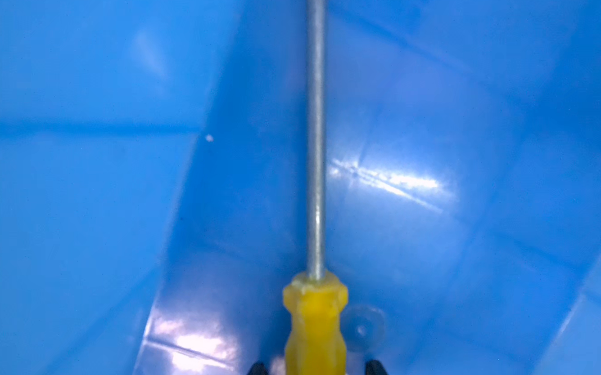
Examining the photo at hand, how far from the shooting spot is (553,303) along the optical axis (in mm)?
100

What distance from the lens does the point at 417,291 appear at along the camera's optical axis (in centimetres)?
9.7

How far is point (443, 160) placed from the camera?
0.089 m

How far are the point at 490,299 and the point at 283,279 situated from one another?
0.070 m

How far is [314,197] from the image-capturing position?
7.9cm

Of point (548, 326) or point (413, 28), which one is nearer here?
point (413, 28)

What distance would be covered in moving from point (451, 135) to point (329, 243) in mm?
45

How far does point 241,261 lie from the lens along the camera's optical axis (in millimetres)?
87

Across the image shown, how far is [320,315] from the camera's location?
74 mm

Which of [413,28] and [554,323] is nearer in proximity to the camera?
[413,28]

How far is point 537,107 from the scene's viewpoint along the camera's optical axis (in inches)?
3.46

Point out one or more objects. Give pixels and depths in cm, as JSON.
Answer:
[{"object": "screwdriver", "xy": [315, 364], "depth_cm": 7.5}]

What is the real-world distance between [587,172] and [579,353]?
2.43 inches

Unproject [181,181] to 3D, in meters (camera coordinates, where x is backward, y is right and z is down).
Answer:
(-0.082, -0.032, -0.001)

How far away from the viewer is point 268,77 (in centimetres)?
7.9

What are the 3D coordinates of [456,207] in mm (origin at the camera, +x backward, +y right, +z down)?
(-92, 47, 6)

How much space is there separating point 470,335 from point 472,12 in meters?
0.093
